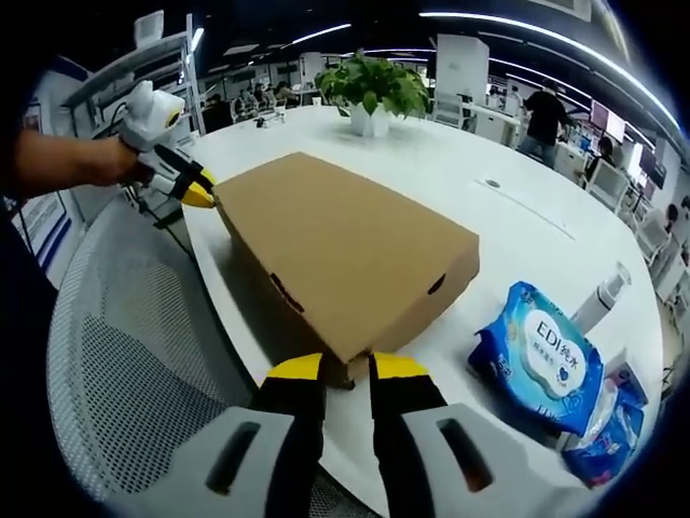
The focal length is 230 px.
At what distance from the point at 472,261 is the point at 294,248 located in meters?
0.154

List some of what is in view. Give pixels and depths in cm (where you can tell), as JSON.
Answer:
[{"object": "mesh chair", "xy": [129, 345]}, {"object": "plant", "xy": [374, 84], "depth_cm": 54.3}]

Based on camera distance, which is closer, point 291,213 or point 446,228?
point 446,228

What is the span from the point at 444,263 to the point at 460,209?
0.272 meters

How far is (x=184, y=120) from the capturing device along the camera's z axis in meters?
1.458

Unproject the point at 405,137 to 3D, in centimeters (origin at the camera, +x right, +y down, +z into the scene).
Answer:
(21.6, -42.3, 71.8)

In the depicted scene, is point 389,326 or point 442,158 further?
point 442,158

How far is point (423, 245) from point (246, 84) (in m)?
7.106

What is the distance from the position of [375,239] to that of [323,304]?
70mm

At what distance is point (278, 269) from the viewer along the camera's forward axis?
16.2cm

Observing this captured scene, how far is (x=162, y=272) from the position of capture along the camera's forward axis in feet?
0.753

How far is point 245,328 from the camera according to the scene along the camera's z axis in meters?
0.222

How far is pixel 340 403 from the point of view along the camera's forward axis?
16.7cm

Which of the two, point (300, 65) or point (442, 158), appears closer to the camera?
point (442, 158)

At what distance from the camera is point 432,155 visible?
57.7cm

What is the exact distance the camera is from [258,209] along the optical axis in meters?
0.225

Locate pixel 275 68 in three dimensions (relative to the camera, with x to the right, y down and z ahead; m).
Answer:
(-2.014, -5.353, 4.633)

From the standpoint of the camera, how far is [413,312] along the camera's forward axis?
0.139 metres
